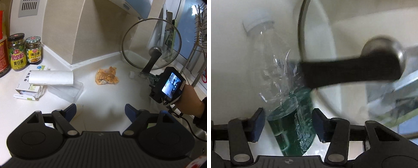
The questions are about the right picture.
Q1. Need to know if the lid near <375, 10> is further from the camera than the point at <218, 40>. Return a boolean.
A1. true

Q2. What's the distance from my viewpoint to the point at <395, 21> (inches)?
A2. approximately 14.5 inches

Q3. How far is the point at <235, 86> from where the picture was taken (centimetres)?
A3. approximately 13.4 centimetres

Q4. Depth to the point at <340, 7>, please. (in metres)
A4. approximately 0.339 metres

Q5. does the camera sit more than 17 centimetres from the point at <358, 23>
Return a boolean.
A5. true

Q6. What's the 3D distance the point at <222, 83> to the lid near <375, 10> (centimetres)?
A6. approximately 39.6 centimetres

